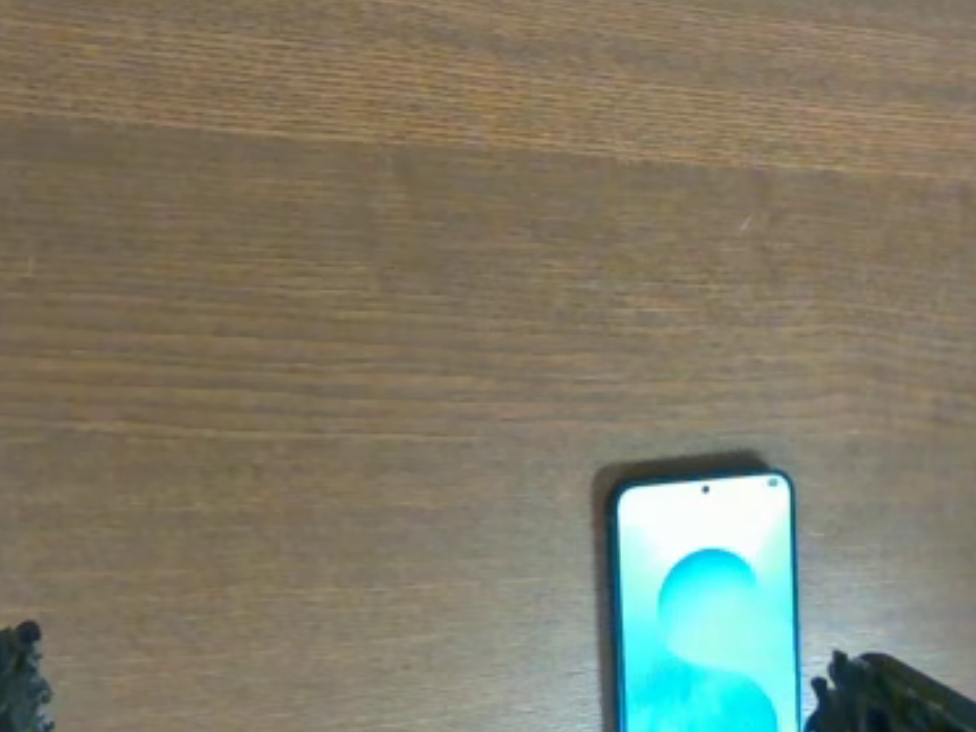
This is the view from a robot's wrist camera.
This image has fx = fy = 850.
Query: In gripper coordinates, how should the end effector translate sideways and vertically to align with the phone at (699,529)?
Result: 3.7 inches right, then 4.6 inches down
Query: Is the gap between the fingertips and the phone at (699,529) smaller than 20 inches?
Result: yes
